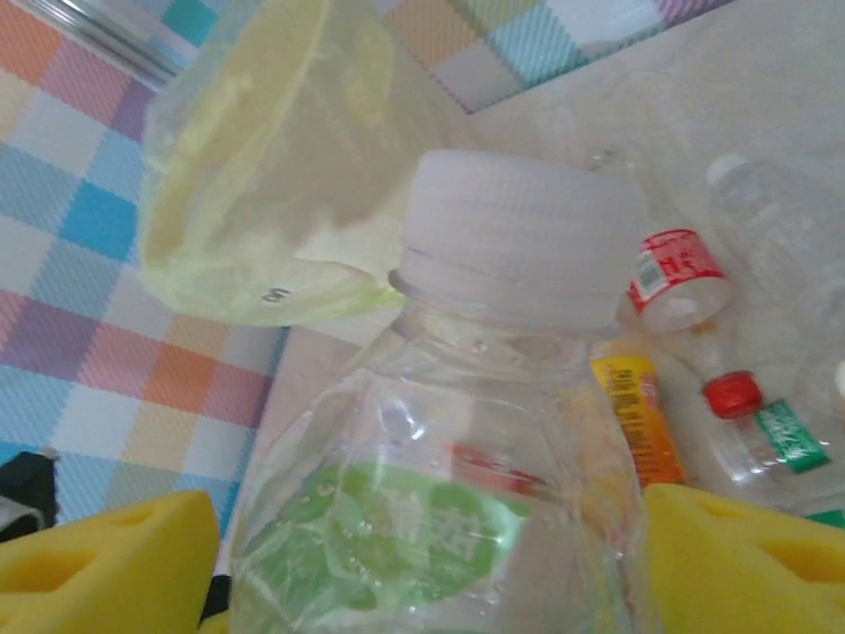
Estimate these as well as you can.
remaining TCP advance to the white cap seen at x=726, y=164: 32.0 centimetres
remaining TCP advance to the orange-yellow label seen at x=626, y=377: 23.0 centimetres
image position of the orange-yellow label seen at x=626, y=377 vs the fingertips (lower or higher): higher
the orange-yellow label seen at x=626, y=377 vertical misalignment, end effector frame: 11.8 centimetres down
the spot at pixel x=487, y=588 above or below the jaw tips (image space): below
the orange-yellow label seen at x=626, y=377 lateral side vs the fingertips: right
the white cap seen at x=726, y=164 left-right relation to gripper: right
